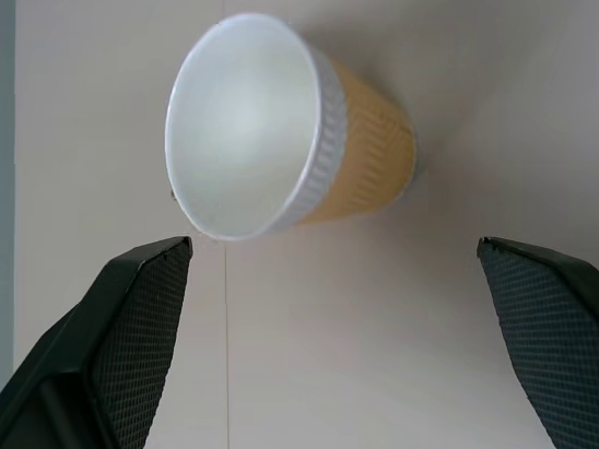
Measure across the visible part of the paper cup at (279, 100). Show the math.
Real size ~ 6.9 cm
Opposite edges: (260, 14), (306, 220)
Size in the image = sqrt((306 - 260)**2 + (220 - 14)**2) = 211 px
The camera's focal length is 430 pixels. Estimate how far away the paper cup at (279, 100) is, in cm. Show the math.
Depth = focal length * real size / size in the image = 430 * 6.9 / 211 = 14.1 cm
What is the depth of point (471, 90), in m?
0.176
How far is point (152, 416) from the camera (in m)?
0.078
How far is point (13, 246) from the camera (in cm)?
52.4
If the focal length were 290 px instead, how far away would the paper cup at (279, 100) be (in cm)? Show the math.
Depth = focal length * real size / size in the image = 290 * 6.9 / 211 = 9.5 cm
